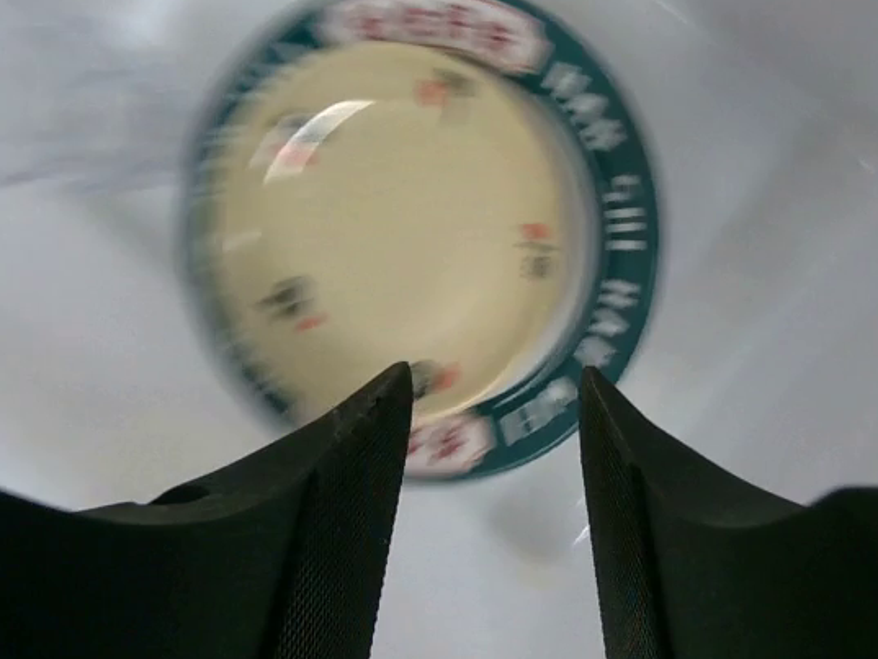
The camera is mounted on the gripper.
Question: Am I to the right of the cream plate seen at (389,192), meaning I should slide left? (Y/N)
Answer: Y

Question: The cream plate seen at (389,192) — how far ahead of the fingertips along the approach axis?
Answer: 0.122 m in the pointing direction.

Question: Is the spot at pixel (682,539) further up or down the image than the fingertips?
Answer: The spot at pixel (682,539) is further down in the image.

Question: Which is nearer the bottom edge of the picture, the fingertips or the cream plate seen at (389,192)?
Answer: The fingertips are nearer the bottom of the picture than the cream plate seen at (389,192).

